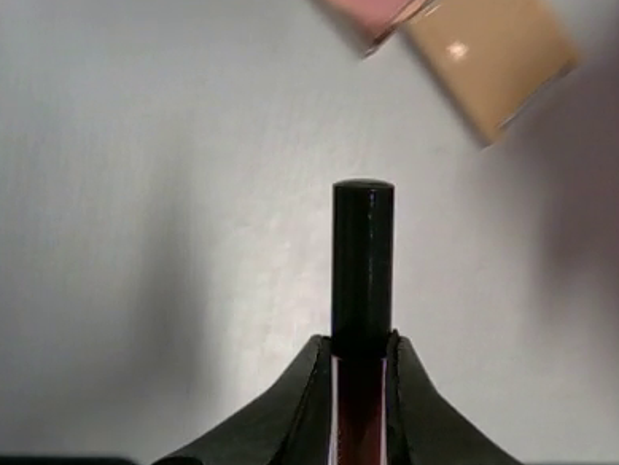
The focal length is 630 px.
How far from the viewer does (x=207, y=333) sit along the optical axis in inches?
10.02

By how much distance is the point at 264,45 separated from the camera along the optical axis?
0.879ft

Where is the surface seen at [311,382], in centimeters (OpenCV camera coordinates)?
(0.0, 2.7, 11.0)

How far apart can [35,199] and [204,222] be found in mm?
60

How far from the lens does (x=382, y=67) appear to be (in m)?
0.281

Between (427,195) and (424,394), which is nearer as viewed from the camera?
(424,394)

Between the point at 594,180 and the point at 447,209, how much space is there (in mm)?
86

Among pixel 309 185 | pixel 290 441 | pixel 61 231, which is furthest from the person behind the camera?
pixel 309 185

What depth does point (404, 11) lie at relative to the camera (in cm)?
27.9

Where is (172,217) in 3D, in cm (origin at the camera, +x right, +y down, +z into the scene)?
(-5.3, -0.5, 25.4)

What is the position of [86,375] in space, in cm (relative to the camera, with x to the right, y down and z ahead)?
(-8.3, 5.4, 24.2)

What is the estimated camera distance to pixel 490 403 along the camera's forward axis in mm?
285

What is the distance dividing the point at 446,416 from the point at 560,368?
0.233 m

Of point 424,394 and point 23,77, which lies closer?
point 424,394

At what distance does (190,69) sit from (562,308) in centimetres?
20.4

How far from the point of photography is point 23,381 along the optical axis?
0.237 metres

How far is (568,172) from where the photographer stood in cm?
30.3

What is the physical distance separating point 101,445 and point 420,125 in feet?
0.618

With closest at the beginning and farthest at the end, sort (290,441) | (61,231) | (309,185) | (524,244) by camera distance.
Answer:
(290,441)
(61,231)
(309,185)
(524,244)

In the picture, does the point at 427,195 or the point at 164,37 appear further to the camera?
the point at 427,195

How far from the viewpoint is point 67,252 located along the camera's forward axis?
24.4 cm

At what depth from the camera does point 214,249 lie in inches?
10.12

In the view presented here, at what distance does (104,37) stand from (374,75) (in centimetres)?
10.9
